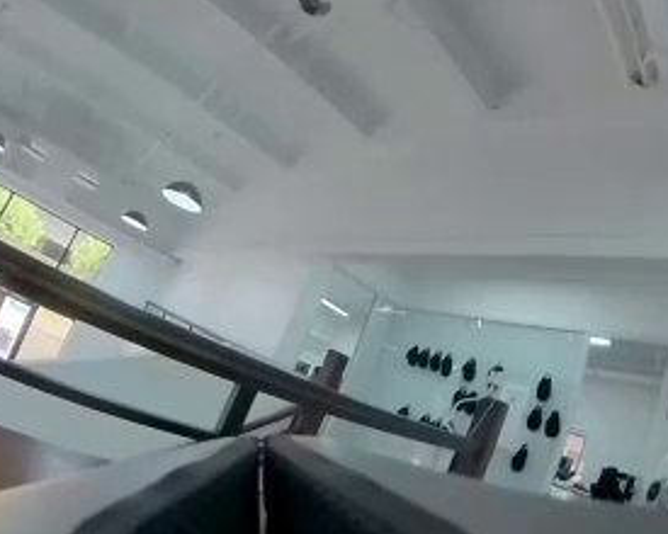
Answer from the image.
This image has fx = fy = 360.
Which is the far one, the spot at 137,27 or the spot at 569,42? spot at 137,27
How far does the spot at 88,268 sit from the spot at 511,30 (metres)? 6.36
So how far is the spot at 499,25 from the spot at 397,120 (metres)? 1.57
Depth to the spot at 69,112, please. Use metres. 4.25
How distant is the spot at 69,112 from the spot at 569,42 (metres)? 5.93
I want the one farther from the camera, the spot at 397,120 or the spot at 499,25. spot at 397,120
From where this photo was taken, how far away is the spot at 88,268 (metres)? 5.24
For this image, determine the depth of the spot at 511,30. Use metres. 2.35
